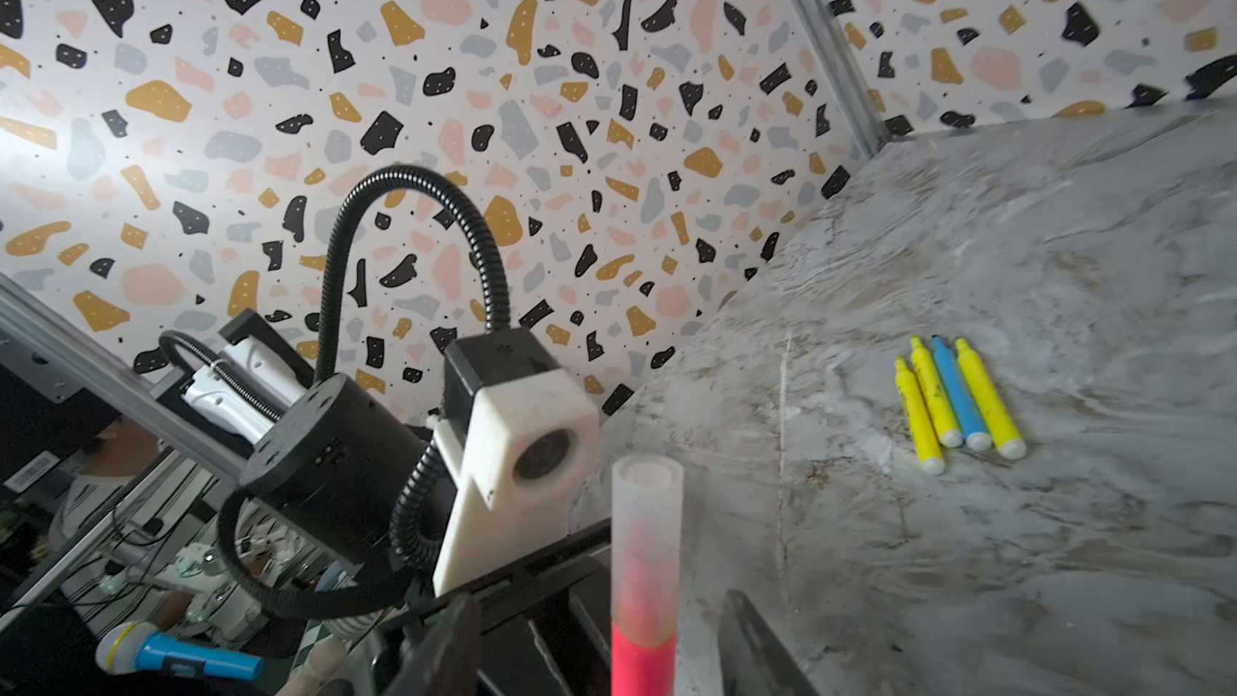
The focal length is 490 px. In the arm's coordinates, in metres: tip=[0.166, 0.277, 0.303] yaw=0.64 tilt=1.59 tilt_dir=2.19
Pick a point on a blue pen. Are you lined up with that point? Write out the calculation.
Blue pen: pixel (958, 395)
Spot straight below the gripper: below the image
Error right in the image: about 0.162 m
Error up in the image: about 0.262 m
Image right, in the arm's axes = (cos(yaw), sin(yaw)) = (cos(0.64), sin(0.64)) = (0.802, 0.597)
Image up, in the arm's axes = (-sin(yaw), cos(yaw)) = (-0.597, 0.802)
Move = error right * image right + error up * image up = 0.162 * (0.802, 0.597) + 0.262 * (-0.597, 0.802) = (-0.026, 0.307) m
Target = tip + move = (0.166, 0.277) + (-0.026, 0.307) = (0.140, 0.584) m
Distance to move = sqrt((-0.026)^2 + 0.307^2) = 0.308 m
Lined up (within 0.02 m)? 0.308 >= 0.02, so no
